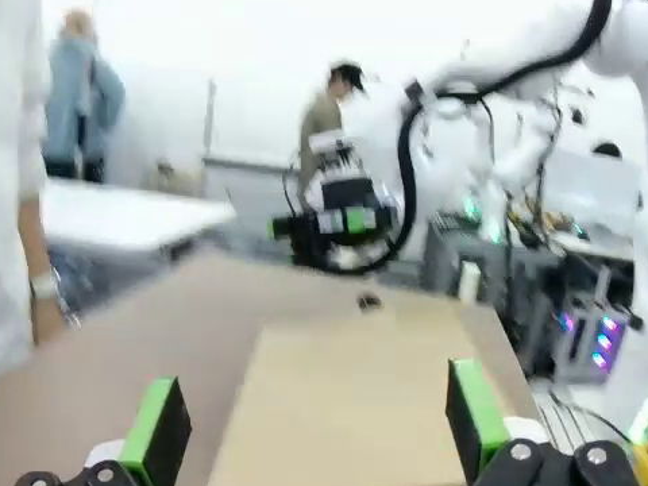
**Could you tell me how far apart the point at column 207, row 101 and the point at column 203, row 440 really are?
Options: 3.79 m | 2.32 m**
3.79 m

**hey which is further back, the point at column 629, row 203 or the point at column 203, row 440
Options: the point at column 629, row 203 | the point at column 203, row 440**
the point at column 629, row 203

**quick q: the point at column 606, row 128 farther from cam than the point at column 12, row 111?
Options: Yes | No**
Yes

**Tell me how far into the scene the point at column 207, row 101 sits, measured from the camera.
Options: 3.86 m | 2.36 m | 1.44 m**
3.86 m

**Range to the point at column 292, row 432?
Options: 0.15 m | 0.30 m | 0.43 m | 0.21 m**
0.30 m

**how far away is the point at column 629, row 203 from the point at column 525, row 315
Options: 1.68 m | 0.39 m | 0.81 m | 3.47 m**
0.81 m

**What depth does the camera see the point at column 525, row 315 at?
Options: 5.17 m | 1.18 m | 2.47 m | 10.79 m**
2.47 m

